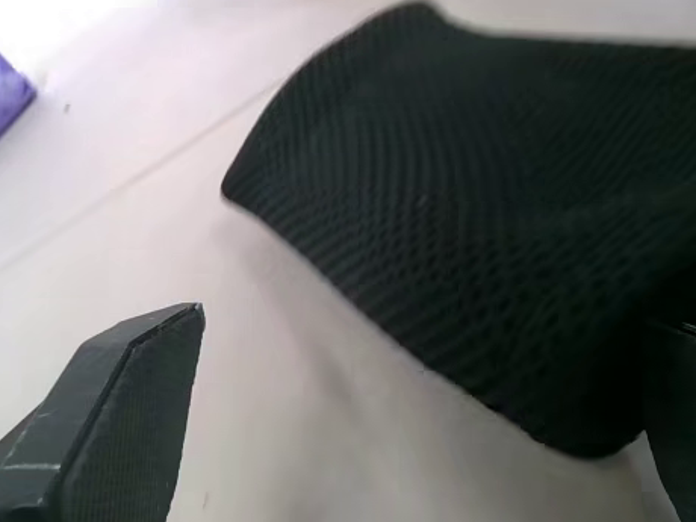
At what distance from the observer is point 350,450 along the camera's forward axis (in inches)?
4.47

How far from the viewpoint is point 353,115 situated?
0.147 meters

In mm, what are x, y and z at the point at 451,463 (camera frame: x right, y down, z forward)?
(18, 35, 102)

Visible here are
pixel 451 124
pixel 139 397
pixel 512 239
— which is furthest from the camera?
pixel 451 124

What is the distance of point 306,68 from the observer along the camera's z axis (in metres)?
0.176

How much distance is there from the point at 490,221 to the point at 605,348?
0.032 m

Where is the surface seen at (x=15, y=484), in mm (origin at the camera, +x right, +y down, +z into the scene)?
(-32, 22, 57)

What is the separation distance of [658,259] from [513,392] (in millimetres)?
28

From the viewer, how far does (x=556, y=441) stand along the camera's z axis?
0.087m

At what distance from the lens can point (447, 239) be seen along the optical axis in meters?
0.106

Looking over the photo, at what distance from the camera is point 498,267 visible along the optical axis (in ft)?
0.311

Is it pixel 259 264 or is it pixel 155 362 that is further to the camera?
pixel 259 264

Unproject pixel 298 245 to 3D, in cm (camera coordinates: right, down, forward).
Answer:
(-1.2, -0.4, 14.2)

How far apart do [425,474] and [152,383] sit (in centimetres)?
5.1

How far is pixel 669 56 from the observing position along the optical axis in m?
0.124

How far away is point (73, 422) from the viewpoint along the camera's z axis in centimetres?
6.3

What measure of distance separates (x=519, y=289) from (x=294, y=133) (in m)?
0.097

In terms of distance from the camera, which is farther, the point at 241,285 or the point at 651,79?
the point at 241,285

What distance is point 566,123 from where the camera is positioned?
0.122 metres

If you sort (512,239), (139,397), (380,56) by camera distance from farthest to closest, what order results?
(380,56)
(512,239)
(139,397)

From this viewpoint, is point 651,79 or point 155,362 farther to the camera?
point 651,79

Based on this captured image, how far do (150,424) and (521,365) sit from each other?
0.052m

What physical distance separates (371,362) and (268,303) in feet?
0.127
